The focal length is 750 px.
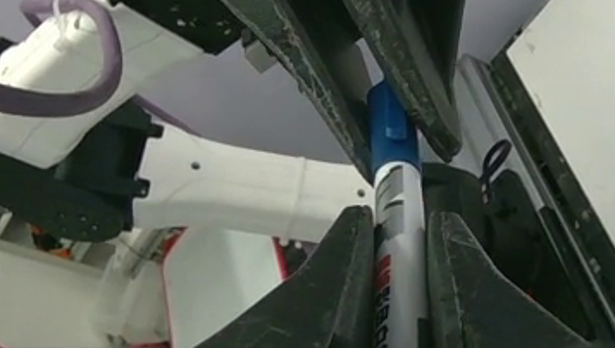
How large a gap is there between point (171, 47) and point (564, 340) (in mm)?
322

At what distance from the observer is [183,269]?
1.23 meters

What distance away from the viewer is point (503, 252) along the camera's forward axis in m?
0.60

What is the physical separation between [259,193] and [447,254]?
433mm

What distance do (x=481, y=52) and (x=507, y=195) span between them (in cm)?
22.4

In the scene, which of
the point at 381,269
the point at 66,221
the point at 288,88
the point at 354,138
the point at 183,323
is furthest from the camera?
the point at 183,323

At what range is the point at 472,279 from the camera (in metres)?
0.10

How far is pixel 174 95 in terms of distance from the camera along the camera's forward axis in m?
0.83

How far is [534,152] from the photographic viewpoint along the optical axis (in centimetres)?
69.2

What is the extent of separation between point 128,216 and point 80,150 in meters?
0.06

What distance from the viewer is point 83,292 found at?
3.23 metres

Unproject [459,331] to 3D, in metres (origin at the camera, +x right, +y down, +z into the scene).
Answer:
(0.017, 0.018, 0.084)

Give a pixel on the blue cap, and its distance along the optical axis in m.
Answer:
[386, 131], 0.173 m

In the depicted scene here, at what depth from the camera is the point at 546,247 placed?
24.39 inches

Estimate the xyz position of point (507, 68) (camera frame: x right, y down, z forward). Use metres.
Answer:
(0.214, -0.113, 0.772)

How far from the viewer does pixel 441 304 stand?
9.5 cm

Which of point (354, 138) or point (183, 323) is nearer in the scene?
point (354, 138)

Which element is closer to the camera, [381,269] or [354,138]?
[381,269]
